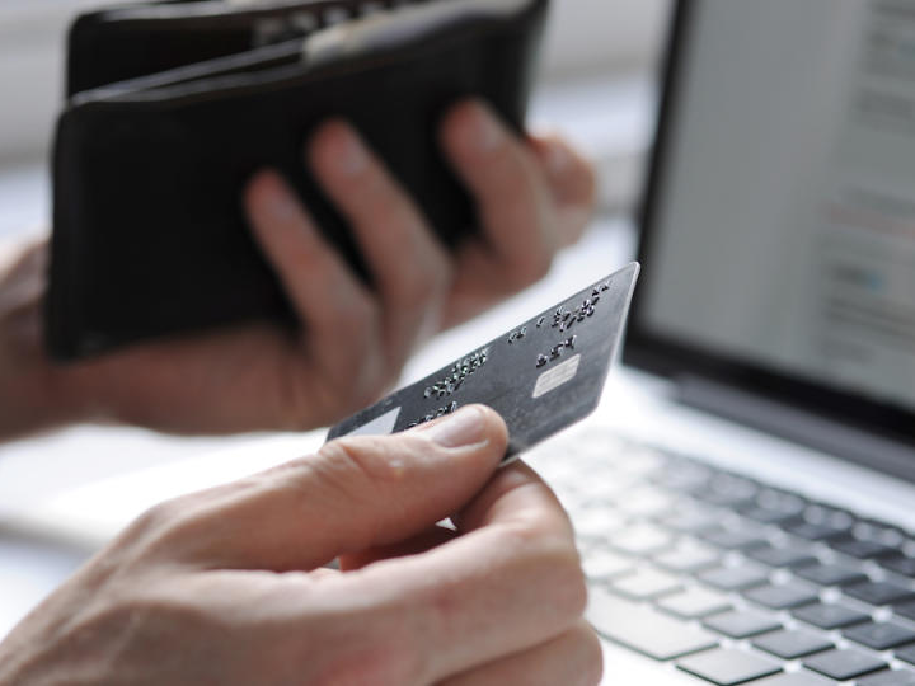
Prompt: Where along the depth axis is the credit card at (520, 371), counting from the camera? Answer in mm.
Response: 471 mm

